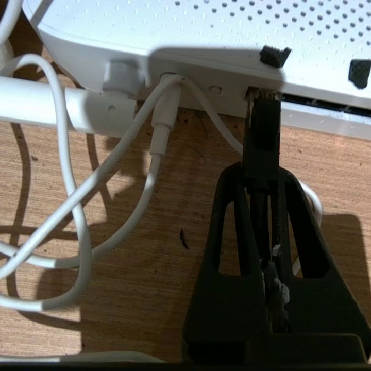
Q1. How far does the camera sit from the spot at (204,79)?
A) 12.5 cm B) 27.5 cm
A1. A

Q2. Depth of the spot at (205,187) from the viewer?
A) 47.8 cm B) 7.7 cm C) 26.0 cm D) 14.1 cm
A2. D

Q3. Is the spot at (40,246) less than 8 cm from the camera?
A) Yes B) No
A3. B

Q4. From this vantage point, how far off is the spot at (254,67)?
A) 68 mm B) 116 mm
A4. B

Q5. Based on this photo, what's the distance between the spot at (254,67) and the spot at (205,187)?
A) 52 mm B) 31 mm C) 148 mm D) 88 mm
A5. A

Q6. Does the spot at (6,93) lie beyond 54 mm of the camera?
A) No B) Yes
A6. B

